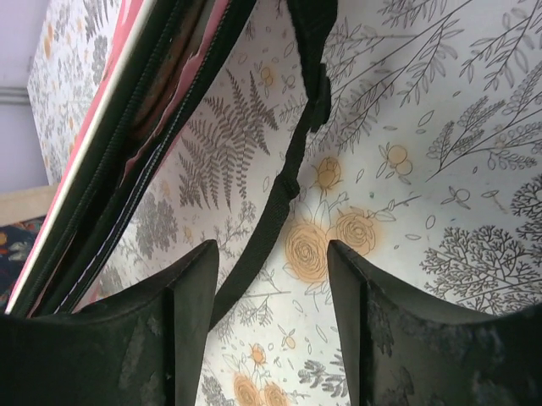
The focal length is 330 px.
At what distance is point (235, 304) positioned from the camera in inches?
11.58

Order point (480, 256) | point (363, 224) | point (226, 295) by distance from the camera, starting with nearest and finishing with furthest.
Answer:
point (480, 256), point (363, 224), point (226, 295)

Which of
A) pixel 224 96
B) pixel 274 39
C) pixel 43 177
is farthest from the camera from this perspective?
pixel 43 177

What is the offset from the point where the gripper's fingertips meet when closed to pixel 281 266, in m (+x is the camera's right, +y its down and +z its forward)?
(0.007, 0.025, 0.094)

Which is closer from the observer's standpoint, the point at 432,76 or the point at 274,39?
the point at 432,76

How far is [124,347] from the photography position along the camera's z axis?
60 millimetres

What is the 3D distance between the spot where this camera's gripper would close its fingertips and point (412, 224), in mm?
76

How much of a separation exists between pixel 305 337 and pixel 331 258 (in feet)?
0.380

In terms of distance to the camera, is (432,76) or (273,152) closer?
(432,76)

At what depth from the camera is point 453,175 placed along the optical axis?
0.152 m

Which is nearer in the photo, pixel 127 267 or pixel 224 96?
pixel 224 96

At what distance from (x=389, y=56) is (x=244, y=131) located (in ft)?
0.390

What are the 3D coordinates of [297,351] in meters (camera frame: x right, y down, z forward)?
(0.017, 0.108, 0.246)

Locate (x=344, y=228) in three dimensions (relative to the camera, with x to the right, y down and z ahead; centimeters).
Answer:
(4.2, 1.3, 20.0)

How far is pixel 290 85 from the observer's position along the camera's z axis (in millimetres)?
212

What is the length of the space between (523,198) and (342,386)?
0.526 ft

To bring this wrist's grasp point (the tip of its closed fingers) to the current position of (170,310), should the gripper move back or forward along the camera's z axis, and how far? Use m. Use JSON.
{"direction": "back", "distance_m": 0.064}

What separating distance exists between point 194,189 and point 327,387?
199 millimetres

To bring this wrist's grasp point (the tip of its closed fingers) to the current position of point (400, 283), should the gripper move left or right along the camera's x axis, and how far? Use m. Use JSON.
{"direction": "right", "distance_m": 0.037}

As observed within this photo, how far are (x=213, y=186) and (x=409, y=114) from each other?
0.576 feet

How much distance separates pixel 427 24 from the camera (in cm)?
15.0

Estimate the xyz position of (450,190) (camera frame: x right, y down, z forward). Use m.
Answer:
(0.082, -0.007, 0.154)

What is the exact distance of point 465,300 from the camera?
157 mm

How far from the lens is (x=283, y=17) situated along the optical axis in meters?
0.207

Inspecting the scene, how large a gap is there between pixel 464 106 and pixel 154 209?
0.327 m

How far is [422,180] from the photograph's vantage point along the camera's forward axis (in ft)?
0.534

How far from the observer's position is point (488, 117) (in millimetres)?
139
